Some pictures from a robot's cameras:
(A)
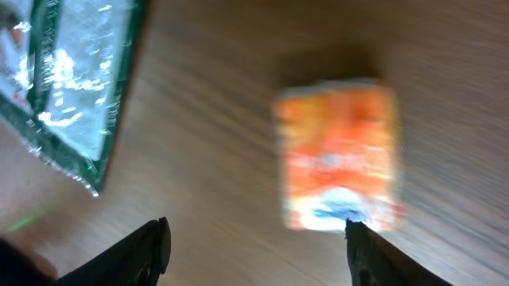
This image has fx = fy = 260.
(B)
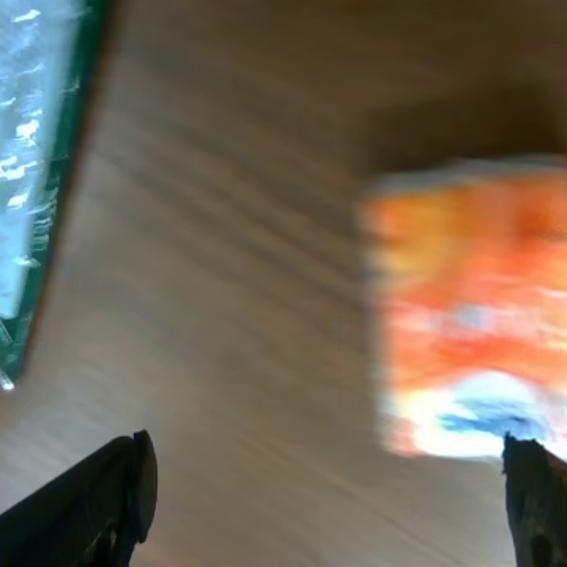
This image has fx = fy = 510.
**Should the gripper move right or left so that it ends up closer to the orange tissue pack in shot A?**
right

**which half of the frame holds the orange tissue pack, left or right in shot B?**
right

